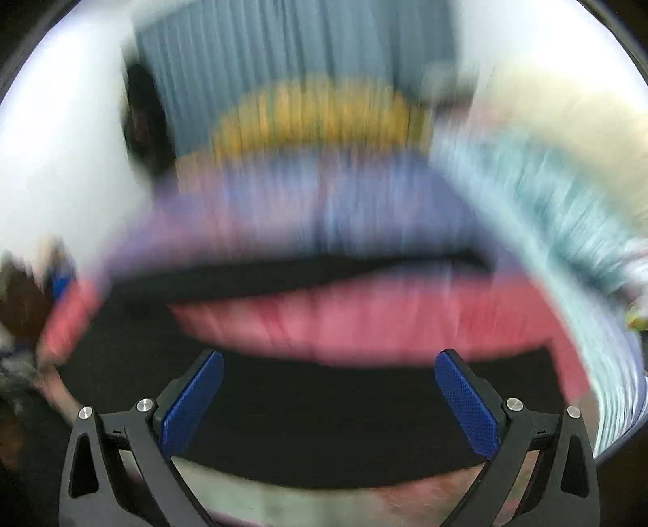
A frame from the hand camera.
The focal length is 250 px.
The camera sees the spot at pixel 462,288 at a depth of 38.3 centimetres.
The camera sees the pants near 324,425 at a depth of 23.4 centimetres.
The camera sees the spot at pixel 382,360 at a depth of 29.9 centimetres.
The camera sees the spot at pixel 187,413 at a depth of 7.3 centimetres.
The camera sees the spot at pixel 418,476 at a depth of 17.9 centimetres.
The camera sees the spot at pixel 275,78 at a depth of 161.9 centimetres.
